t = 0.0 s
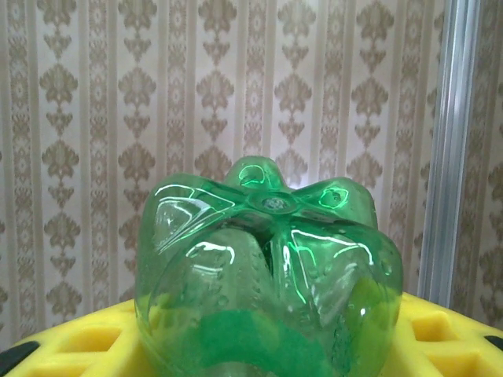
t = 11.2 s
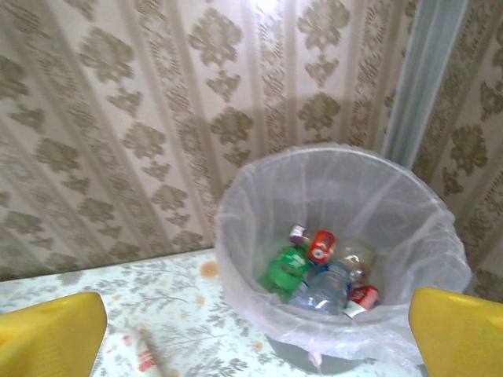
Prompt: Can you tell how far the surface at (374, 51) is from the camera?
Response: Roughly 16.9 in.

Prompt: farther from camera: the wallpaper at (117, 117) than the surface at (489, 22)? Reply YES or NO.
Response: YES

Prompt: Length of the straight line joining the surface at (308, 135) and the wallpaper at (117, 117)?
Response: approx 11.9 in

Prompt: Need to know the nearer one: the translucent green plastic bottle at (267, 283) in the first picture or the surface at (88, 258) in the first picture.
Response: The closer one is the translucent green plastic bottle at (267, 283) in the first picture.

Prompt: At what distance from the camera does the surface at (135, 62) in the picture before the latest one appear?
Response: I'd estimate 21.5 in.

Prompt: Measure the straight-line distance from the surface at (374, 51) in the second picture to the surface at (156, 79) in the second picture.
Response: Straight line: 12.0 in.

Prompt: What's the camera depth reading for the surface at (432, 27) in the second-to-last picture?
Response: About 21.7 in from the camera.

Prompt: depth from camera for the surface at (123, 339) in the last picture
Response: I'd say 20.0 in.

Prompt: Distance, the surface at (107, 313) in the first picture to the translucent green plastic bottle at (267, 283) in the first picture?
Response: Looks like 1.8 in.

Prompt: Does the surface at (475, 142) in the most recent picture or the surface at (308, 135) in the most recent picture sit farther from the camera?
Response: The surface at (308, 135) in the most recent picture lies farther out.

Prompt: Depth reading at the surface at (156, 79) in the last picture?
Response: 16.5 in from the camera.

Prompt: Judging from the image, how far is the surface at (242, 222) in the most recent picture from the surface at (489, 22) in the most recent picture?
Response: The distance is about 14.1 in.

